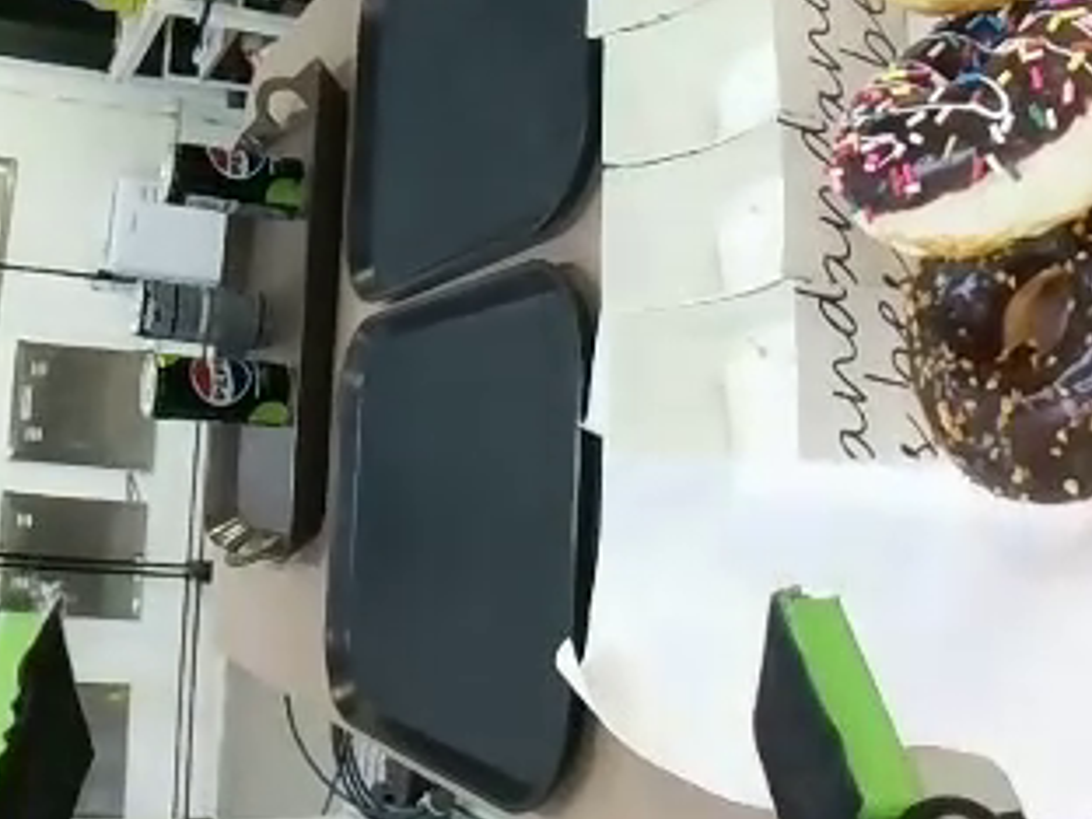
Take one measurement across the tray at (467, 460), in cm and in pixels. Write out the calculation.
Physical size ≈ 26.5 cm
Edges: (449, 778), (477, 282)
Size in the image = √((477 − 449)² + (778 − 282)²) = 497 px
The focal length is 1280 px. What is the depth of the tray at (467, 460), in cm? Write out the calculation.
Depth = focal length × physical size ÷ size in the image = 1280 × 26.5 ÷ 497 = 68.2 cm
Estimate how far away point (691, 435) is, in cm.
42.1
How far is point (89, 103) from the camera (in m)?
3.696
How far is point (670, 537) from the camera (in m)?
0.444
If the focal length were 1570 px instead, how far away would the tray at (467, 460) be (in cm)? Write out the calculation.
Depth = focal length × physical size ÷ size in the image = 1570 × 26.5 ÷ 497 = 83.7 cm
